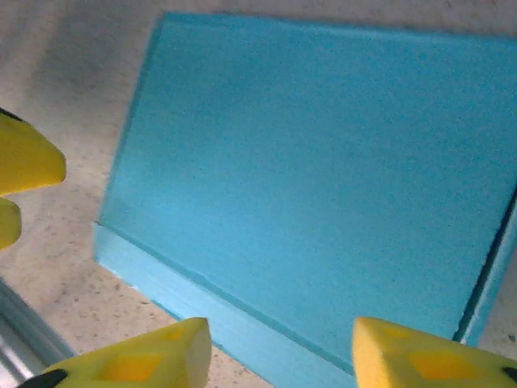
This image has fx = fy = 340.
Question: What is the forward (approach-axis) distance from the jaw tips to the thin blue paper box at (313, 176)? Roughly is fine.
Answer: Still 0.06 metres.

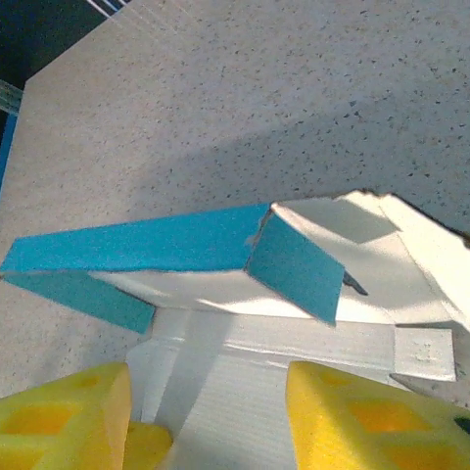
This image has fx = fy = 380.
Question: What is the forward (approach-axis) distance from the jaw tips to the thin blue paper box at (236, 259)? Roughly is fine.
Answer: Still 0.03 metres.

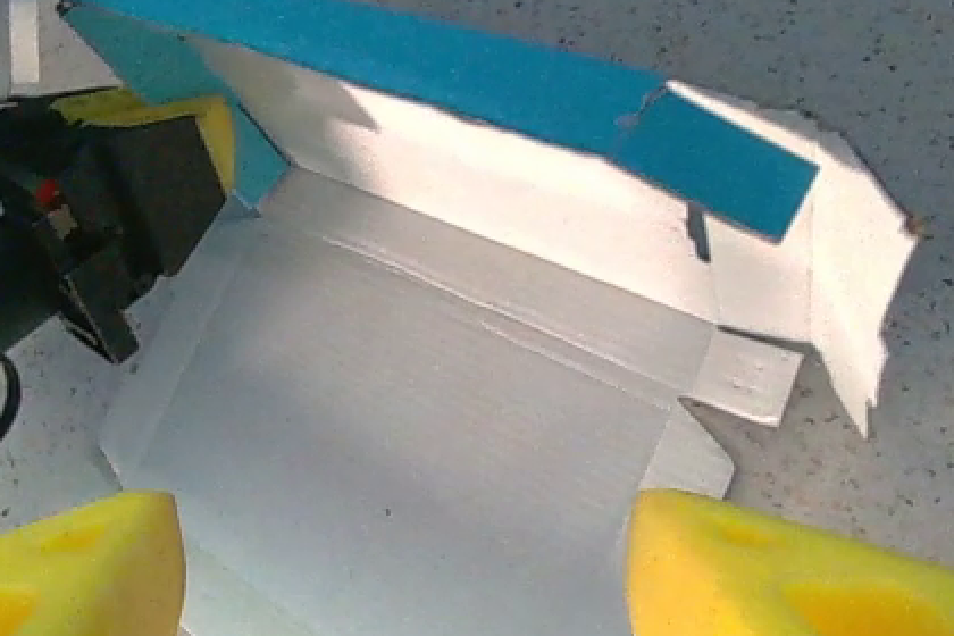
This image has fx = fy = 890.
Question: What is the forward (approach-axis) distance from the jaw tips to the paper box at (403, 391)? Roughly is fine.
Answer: Still 0.20 metres.

